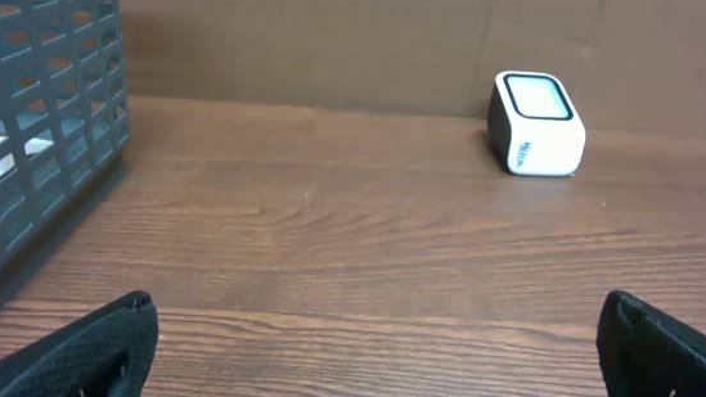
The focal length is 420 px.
Operator: To blur out the white barcode scanner at (533, 121) for privacy, which half of the image should I blur, left or right?
Robot: right
Operator: If the white barcode scanner at (533, 121) gets towed away from the middle of the image, which side goes last, left or right?
Robot: left
